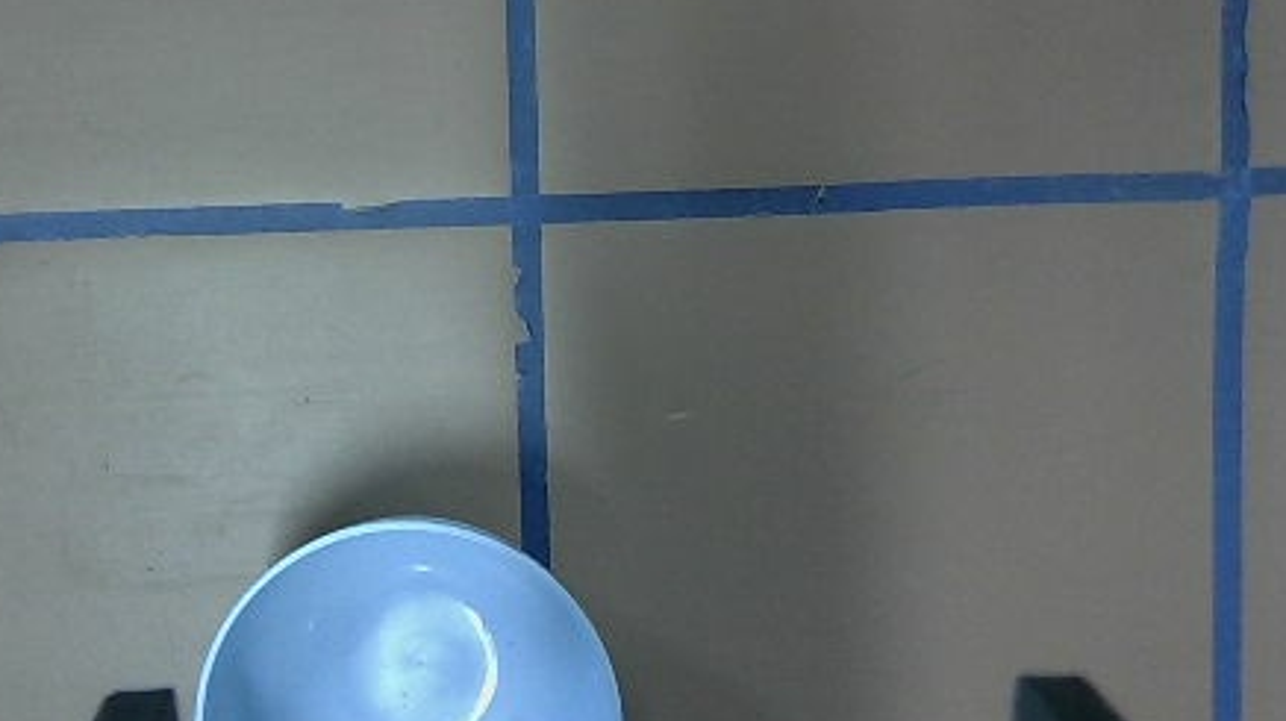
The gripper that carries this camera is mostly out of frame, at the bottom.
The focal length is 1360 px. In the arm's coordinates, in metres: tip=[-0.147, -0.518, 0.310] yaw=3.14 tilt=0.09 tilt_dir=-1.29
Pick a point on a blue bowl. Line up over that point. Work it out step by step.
Blue bowl: at (410, 719)
Where the gripper would land: (549, 361)
Gap right in the image ≈ -0.053 m
Gap up in the image ≈ -0.128 m
Image right, in the arm's axes = (cos(yaw), sin(yaw)) = (cos(3.14), sin(3.14)) = (-1.000, 0.002)
Image up, in the arm's axes = (-sin(yaw), cos(yaw)) = (-0.002, -1.000)
Move = gap right × image right + gap up × image up = -0.053 × (-1.000, 0.002) + (-0.128) × (-0.002, -1.000) = (0.053, 0.128) m
Target = tip + move = (-0.147, -0.518) + (0.053, 0.128) = (-0.094, -0.390) m
Length of the move = √(0.053² + 0.128²) = 0.139 m
Already lined up (within 0.02 m)? 0.139 ≥ 0.02, so no
